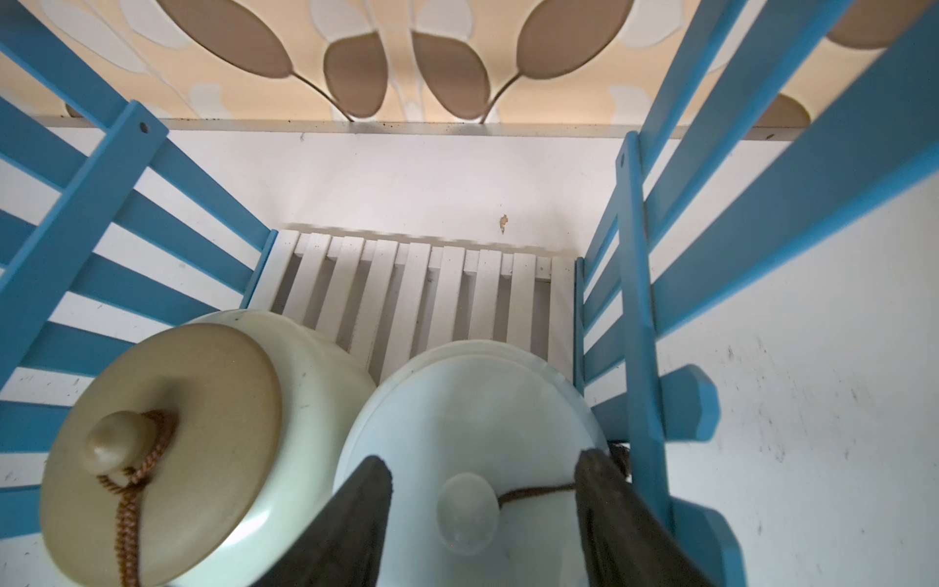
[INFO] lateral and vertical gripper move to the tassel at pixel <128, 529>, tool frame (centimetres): left by 13 / down by 4
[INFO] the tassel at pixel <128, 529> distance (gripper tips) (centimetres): 14
